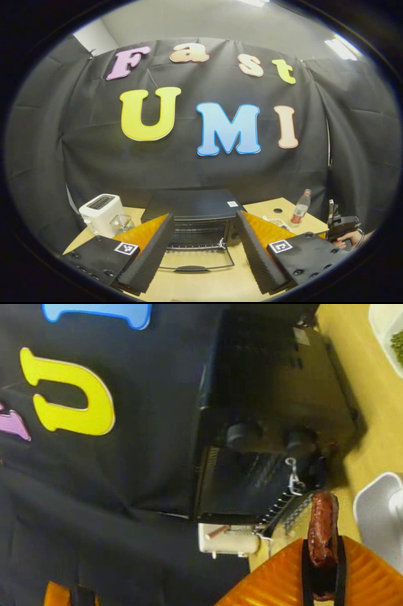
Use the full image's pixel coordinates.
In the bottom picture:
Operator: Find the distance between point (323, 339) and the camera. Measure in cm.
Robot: 40.9 cm.
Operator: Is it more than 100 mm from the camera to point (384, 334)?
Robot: Yes.
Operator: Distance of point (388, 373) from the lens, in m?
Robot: 0.242 m.
